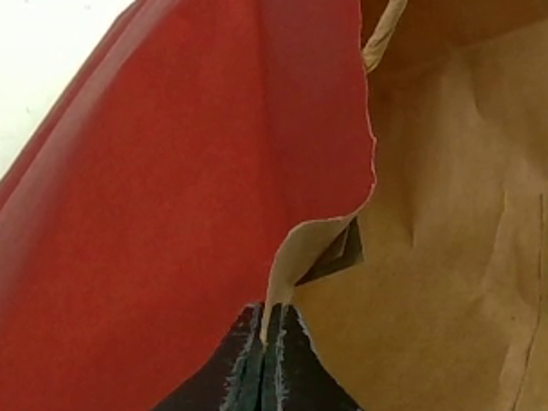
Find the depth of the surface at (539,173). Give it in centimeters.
32.3 centimetres
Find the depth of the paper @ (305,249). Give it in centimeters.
13.9 centimetres
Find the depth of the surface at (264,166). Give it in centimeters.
17.7 centimetres
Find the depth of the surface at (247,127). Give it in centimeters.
18.1 centimetres
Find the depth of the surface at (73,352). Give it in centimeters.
17.3 centimetres
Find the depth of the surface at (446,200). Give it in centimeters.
34.4 centimetres
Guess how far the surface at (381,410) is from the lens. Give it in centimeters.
30.1 centimetres
